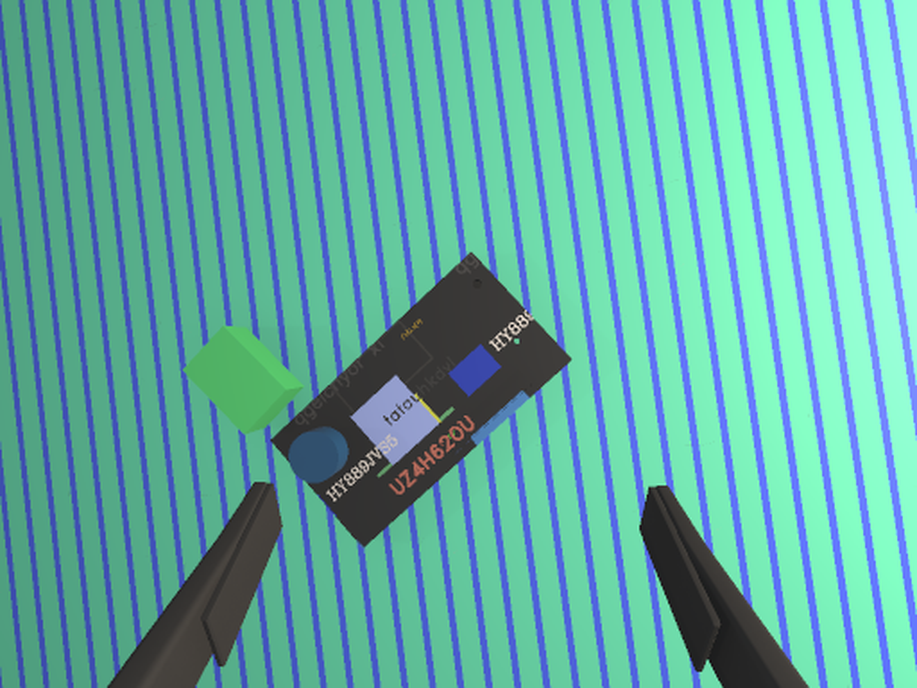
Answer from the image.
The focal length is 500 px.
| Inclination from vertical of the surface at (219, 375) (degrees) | 90 deg |
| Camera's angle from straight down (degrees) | 6 deg |
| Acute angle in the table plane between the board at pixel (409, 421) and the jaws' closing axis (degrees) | 43 deg |
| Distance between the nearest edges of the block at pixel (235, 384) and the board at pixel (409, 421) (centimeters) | 1.4 centimetres |
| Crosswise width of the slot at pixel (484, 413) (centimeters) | 1.5 centimetres |
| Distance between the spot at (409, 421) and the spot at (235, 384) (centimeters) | 13.4 centimetres |
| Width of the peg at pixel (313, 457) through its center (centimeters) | 3.7 centimetres |
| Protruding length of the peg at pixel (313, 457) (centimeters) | 2.2 centimetres |
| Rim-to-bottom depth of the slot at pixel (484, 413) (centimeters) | 0.4 centimetres |
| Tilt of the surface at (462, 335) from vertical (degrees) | 90 deg |
